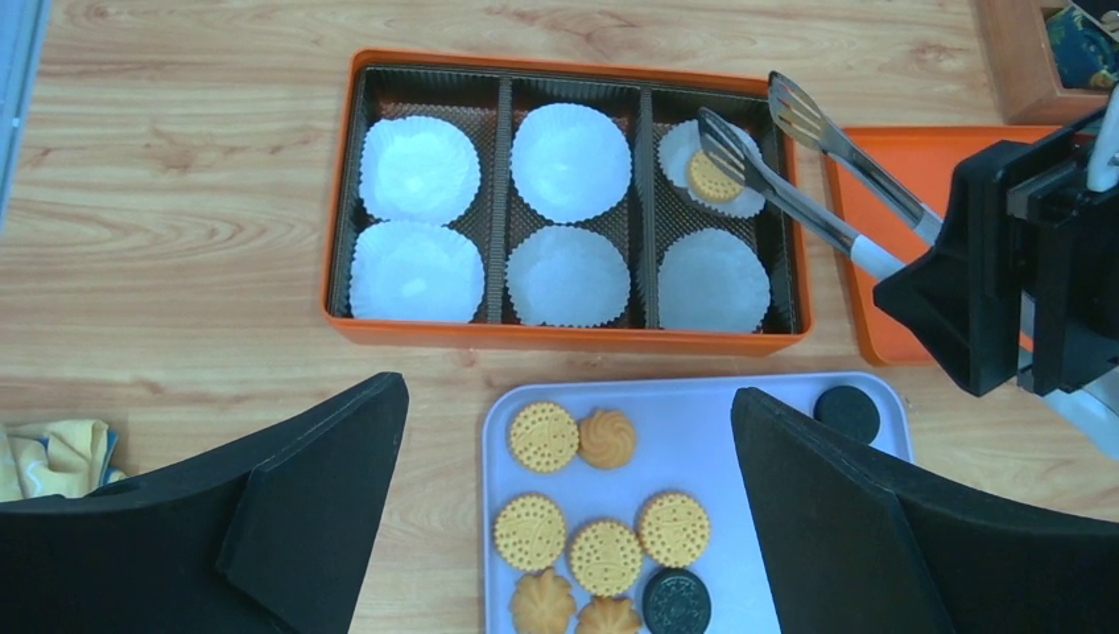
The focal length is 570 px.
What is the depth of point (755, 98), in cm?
43.3
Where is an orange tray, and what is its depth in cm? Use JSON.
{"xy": [919, 152], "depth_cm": 48.8}
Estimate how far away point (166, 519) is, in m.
0.063
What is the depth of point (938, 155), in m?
0.490
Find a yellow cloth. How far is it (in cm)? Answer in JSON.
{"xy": [56, 468], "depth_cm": 33.0}
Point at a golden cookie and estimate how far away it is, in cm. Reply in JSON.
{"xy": [541, 429], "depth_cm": 38.6}
